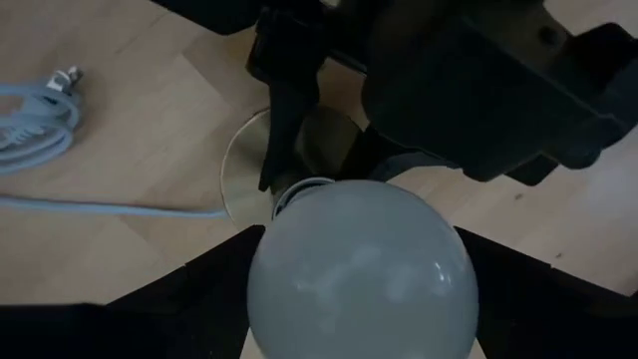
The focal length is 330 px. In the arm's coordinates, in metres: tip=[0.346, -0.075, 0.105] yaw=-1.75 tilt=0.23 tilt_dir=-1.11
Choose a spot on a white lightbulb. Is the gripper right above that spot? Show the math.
White lightbulb: at (364, 269)
Going straight down, the gripper lands at: (352, 237)
Gap right in the picture ≈ -0.007 m, ignoring height (the point only appears right of the landing spot because of the viewpoint)
Gap up in the picture ≈ 0.007 m, ignoring height (the point only appears below the landing spot because of the viewpoint)
Picture right, in the arm's axes = (cos(yaw), sin(yaw)) = (cos(-1.75), sin(-1.75)) = (-0.178, -0.984)
Picture up, in the arm's axes = (-sin(yaw), cos(yaw)) = (0.984, -0.178)
Move = gap right * picture right + gap up * picture up = -0.007 * (-0.178, -0.984) + 0.007 * (0.984, -0.178) = (0.008, 0.006) m
New position = tip + move = (0.346, -0.075) + (0.008, 0.006) = (0.354, -0.069) m
Distance to move = sqrt(0.008^2 + 0.006^2) = 0.010 m
Lined up (within 0.02 m)? 0.010 < 0.02, so yes
